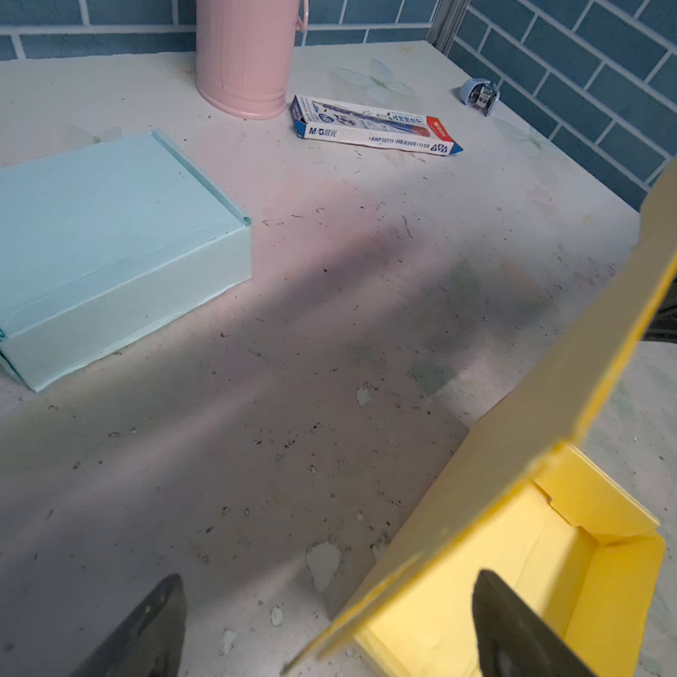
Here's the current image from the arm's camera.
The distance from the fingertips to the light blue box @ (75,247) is 20.8 centimeters.
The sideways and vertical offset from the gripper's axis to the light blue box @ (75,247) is 13.3 centimeters left and 5.1 centimeters up.
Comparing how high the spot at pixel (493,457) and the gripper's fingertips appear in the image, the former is higher.
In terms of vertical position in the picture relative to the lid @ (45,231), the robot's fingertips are further down.
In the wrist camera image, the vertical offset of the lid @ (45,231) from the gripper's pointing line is 5.8 centimeters up.
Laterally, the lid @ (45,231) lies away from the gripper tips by 14.9 centimeters left.
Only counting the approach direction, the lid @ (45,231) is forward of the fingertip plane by 15.6 centimeters.
